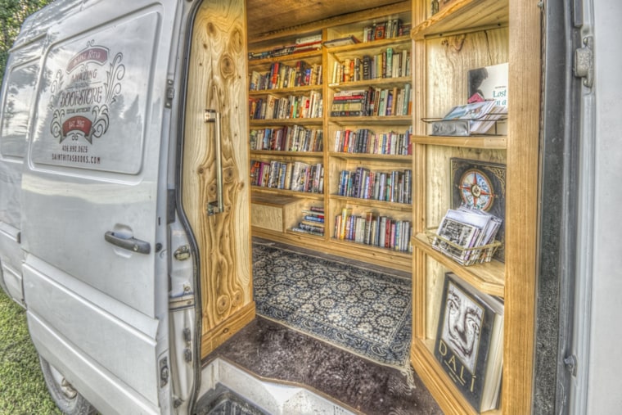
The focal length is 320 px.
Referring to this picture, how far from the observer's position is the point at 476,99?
1139 millimetres

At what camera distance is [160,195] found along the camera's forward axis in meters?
0.98

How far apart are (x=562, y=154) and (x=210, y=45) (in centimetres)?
151

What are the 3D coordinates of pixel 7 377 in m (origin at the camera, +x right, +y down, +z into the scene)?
(-1.73, 0.97, 1.80)

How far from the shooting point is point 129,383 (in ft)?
3.45

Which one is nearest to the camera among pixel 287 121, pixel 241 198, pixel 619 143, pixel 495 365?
pixel 619 143

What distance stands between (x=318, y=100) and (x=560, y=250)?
2917 millimetres

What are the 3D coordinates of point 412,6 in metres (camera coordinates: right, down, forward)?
(0.43, -0.85, 1.33)

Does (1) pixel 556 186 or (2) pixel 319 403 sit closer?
(1) pixel 556 186

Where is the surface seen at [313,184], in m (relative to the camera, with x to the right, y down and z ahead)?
(0.03, -0.24, 3.32)

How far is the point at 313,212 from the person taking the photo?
3.42 metres

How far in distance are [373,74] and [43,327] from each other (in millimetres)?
2877

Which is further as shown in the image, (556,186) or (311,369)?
(311,369)

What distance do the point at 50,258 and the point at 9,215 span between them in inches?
39.8

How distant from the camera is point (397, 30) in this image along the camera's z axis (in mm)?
2693

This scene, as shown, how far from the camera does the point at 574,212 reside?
21.7 inches

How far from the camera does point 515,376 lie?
0.73m

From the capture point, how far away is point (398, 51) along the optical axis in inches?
110

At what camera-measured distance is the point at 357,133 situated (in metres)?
3.01

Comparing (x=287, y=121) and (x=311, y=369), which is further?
(x=287, y=121)

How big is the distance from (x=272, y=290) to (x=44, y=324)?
4.32 ft

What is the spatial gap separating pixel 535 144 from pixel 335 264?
2334 mm

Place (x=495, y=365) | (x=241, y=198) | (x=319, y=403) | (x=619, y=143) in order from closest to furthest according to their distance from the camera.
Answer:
(x=619, y=143), (x=495, y=365), (x=319, y=403), (x=241, y=198)
